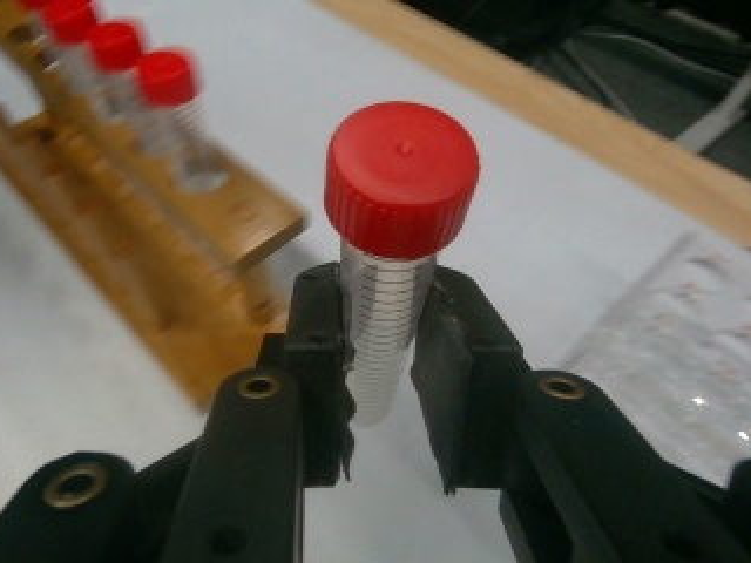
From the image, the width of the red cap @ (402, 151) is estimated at 17 millimeters.
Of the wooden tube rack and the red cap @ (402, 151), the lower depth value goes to the red cap.
